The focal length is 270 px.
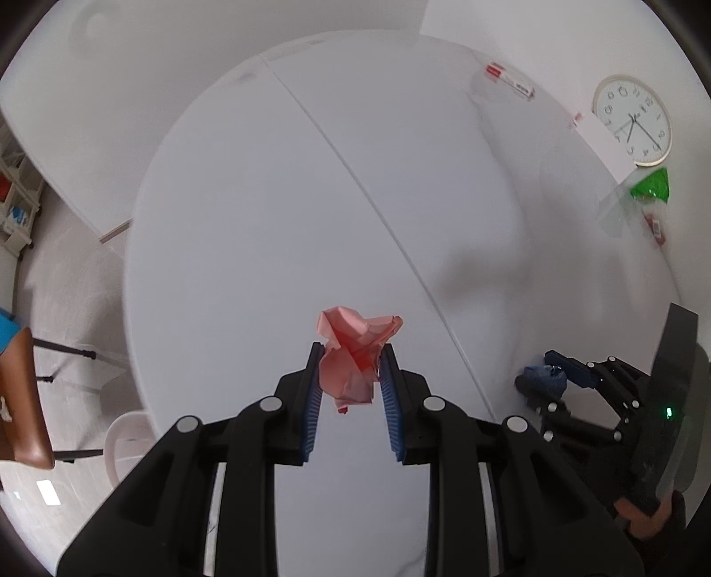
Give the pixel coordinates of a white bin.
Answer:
(127, 437)

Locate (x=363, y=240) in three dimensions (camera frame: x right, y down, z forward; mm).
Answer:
(10, -40, 224)

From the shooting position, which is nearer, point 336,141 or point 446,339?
point 446,339

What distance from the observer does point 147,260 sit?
0.635 ft

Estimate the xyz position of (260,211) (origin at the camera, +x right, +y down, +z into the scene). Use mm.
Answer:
(-79, -68, 223)

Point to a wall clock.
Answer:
(633, 120)

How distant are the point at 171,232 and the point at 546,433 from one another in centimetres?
34.2

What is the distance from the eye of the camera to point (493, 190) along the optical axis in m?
0.273

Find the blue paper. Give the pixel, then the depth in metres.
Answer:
[545, 380], 0.175 metres

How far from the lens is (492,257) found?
23.7cm

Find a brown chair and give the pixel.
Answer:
(20, 400)

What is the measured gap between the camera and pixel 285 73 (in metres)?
0.324

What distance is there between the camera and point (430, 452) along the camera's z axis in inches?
2.60

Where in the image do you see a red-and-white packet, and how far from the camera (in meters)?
(511, 82), 0.447 meters

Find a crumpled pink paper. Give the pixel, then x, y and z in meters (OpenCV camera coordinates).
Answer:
(353, 355), at (0.001, 0.030, 0.119)

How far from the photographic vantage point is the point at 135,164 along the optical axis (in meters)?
0.609

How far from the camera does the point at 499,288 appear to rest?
225 mm

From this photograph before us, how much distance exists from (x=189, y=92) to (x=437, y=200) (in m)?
0.912

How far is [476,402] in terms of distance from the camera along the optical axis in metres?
0.185

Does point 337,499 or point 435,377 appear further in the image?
point 435,377

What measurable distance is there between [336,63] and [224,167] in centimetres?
30.7

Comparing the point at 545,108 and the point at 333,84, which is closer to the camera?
the point at 333,84

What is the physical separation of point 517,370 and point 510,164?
0.275 meters
